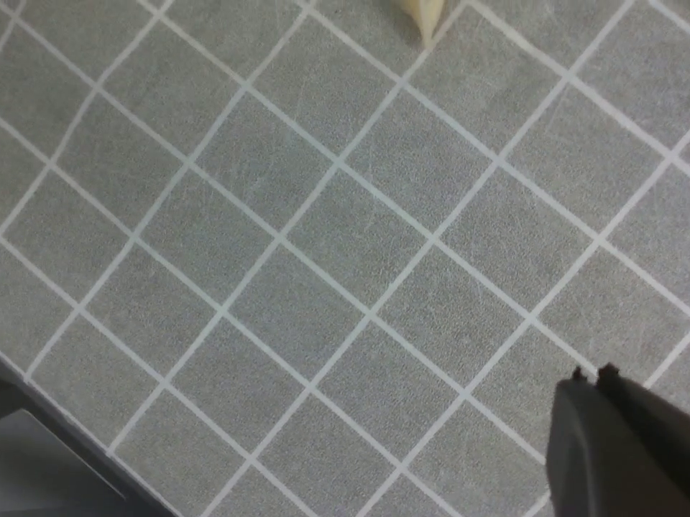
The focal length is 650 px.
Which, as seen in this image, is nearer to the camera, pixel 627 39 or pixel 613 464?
pixel 613 464

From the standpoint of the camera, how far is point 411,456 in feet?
0.858

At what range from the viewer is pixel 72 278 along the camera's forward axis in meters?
0.278

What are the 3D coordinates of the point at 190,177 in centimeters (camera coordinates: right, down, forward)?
(-6.4, -3.3, 27.0)

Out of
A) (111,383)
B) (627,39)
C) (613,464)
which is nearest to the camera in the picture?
(613,464)

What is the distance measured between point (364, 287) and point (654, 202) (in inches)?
4.48

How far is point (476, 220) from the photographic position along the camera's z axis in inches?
10.08

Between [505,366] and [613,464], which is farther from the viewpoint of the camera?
[505,366]

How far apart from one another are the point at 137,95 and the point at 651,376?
0.763ft

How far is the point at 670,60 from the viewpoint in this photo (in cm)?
24.7

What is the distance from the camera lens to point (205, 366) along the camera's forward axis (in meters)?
0.272

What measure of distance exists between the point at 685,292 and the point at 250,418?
17.7 centimetres

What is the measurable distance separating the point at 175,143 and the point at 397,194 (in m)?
0.095

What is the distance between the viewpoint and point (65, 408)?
0.280 metres

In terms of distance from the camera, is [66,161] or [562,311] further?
[66,161]

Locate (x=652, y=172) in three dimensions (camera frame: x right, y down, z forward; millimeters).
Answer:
(115, -32, 248)

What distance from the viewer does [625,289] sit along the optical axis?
0.818 ft

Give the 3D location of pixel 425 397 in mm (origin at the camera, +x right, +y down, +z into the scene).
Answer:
(32, 56, 260)

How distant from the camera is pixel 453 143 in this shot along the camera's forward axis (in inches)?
10.09

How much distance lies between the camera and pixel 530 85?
0.252 m

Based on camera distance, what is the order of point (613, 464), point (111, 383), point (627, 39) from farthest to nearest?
point (111, 383), point (627, 39), point (613, 464)

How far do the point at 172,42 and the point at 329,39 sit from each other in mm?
65
